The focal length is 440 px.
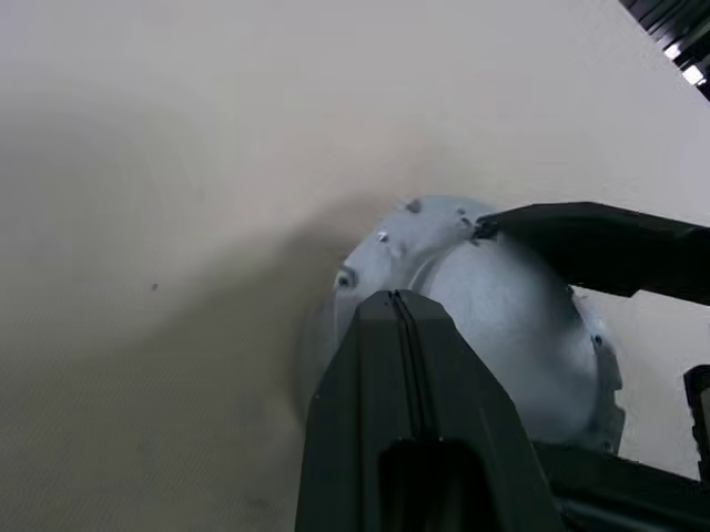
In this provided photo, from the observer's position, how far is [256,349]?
0.12 meters

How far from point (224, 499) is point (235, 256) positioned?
0.06m

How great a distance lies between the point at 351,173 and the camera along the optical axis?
0.16 m

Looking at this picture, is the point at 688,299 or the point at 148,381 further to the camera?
the point at 688,299

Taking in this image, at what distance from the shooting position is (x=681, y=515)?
2.97 inches

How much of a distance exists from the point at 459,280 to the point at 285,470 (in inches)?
2.58

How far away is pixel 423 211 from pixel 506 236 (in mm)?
25

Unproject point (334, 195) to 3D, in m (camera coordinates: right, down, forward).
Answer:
(-0.007, -0.026, 0.156)

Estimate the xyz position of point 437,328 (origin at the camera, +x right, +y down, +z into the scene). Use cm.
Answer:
(1.4, 1.0, 7.5)

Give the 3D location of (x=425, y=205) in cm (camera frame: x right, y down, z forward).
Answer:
(2.1, -1.9, 12.8)

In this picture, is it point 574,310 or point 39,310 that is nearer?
point 39,310

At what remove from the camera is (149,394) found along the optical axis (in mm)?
103

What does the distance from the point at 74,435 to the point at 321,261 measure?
8.0 cm

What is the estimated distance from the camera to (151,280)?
0.375ft

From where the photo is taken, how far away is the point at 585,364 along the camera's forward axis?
0.12 metres

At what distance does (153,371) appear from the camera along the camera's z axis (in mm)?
106

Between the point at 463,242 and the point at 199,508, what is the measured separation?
93 mm

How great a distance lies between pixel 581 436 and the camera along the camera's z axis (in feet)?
0.36

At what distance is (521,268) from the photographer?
12.2 cm

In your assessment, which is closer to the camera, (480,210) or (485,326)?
(485,326)
